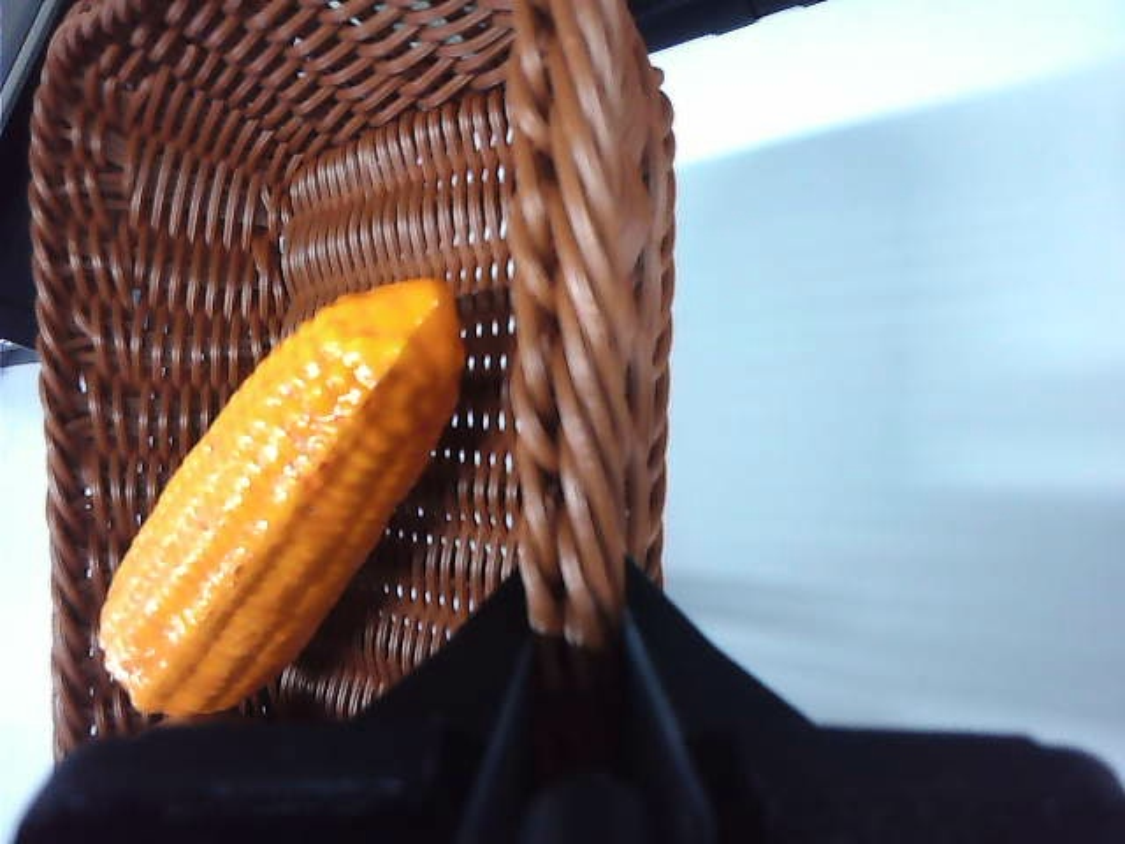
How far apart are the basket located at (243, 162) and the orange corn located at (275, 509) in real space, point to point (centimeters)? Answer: I get 12.3 centimeters.
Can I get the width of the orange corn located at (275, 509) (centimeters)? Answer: Probably around 4.6 centimeters.
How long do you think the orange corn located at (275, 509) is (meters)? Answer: Estimated 0.119 meters.
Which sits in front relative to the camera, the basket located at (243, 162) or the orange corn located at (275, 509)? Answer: The orange corn is the nearer one.
